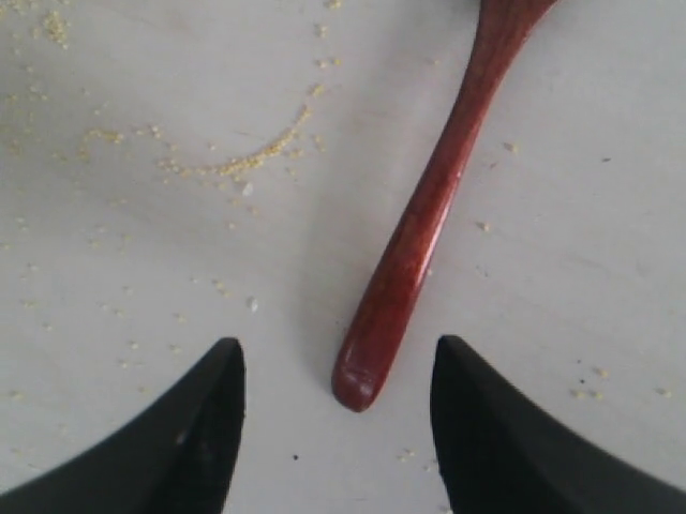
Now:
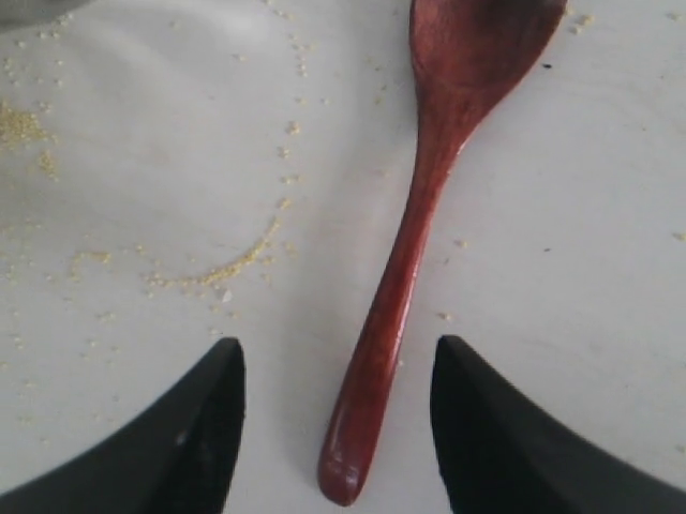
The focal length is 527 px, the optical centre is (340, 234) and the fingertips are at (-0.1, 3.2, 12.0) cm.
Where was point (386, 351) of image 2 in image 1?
[418, 257]
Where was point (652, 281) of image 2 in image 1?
out of view
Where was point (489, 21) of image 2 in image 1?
out of view
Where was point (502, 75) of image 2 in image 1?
out of view
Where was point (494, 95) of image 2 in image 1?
out of view
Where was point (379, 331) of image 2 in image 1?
[412, 237]
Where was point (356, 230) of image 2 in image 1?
[395, 127]
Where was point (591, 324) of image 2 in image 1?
[643, 245]
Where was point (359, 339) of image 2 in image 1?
[388, 245]
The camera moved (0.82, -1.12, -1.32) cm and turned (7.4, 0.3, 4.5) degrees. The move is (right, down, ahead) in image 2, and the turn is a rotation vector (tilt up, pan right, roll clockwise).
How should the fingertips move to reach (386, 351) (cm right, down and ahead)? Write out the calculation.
Match in image 1: (418, 257)
Lens distortion: small
Corrected for the turn = (418, 257) rotated by (-7.4, -0.3, -4.5) degrees = (420, 320)
Shift in x = 420 - 386 = 34 px
Pixels from centre = 420 - 340 = 80 px
Depth = (focal length · move right - pixels from centre · move ahead) / shift = (527 · 0.82 - 80 · (-1.32)) / 34 = (432.14 - (-105.6)) / 34 = 537.74 / 34 = 15.8 cm
Right of the camera = (x - centre x) · depth / focal length = (386 - 340) · 15.8 / 527 = 1.4 cm
Down from the camera = (y - centre y) · depth / focal length = (351 - 234) · 15.8 / 527 = 3.5 cm
Offset = (right, down, depth) - fingertips = (1.4, 3.5, 15.8) - (-0.1, 3.2, 12.0) = (1.5, 0.3, 3.8) cm
Between the fingers? no
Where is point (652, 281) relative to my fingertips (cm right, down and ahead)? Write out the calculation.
Match in image 1: out of view, so can't triangulate
Depth ≈ 15.1 cm
Right of the camera = (x - centre x) · depth / focal length = (652 - 340) · 15.1 / 527 = 8.9 cm
Down from the camera = (y - centre y) · depth / focal length = (281 - 234) · 15.1 / 527 = 1.3 cm
Offset = (right, down, depth) - fingertips = (8.9, 1.3, 15.1) - (-0.1, 3.2, 12.0) = (9.0, -1.9, 3.1) cm
Between the fingers? no
